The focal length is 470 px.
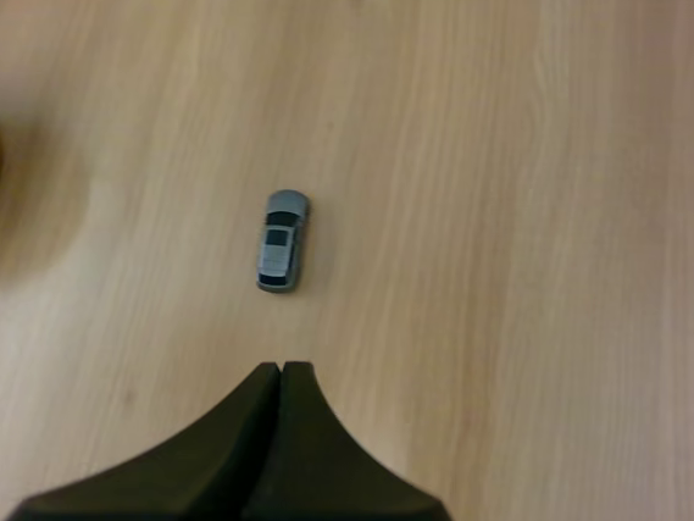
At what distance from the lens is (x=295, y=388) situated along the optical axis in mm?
102

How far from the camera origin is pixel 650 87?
29.7 cm

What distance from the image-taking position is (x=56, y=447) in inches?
12.15

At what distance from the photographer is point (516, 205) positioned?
0.968 feet

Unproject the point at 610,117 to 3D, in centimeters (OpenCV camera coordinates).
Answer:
(16.6, -9.0, 29.8)

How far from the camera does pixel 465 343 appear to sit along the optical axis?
0.922ft

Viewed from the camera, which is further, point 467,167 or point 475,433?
point 467,167

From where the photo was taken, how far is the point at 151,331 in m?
0.316

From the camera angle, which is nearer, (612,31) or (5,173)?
(612,31)

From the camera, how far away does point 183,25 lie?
0.373 meters

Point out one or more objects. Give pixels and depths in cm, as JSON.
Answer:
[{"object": "car", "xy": [282, 239], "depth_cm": 29.2}]

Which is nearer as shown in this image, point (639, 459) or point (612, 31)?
point (639, 459)

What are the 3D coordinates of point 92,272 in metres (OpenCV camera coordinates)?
(-0.183, 0.009, 0.334)

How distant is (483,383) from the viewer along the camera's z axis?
0.274 m

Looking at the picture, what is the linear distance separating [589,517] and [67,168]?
41.6cm

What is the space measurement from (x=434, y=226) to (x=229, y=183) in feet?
0.478

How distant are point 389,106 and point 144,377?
24.6 cm

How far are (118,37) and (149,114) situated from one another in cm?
8.4
